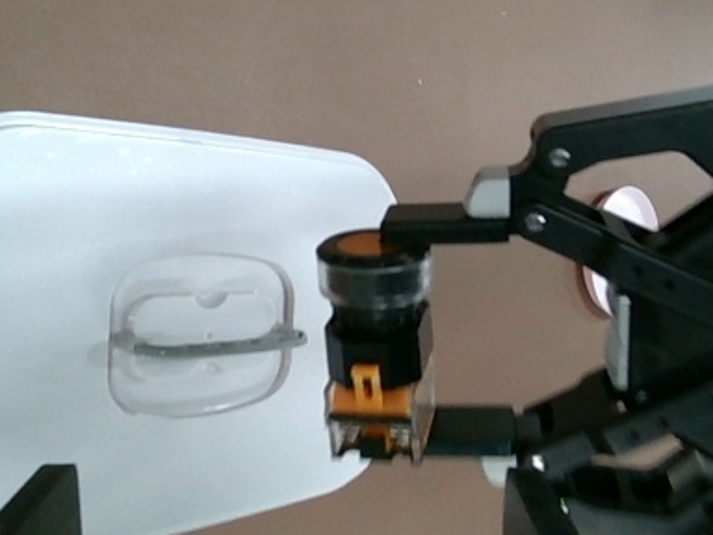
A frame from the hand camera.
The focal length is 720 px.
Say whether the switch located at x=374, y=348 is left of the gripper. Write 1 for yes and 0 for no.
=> 0
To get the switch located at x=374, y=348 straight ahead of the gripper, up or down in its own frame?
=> up
